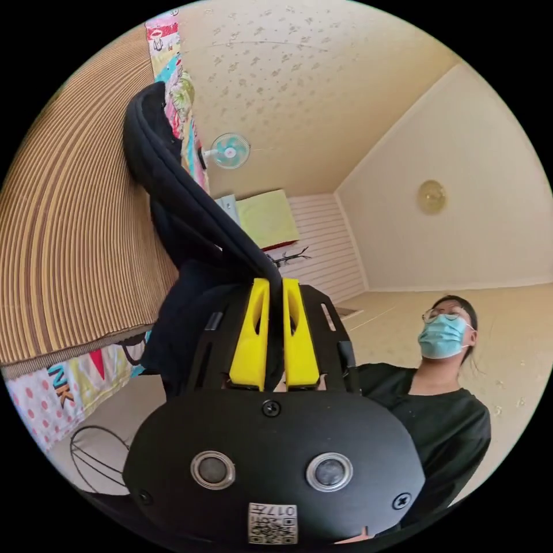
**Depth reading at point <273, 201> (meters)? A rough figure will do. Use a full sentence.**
From the look of it, point <273, 201> is 2.8 m from the camera.

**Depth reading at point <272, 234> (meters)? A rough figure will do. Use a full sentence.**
Seen from the camera, point <272, 234> lies at a depth of 2.9 m.

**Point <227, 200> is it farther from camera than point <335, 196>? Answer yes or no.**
No.

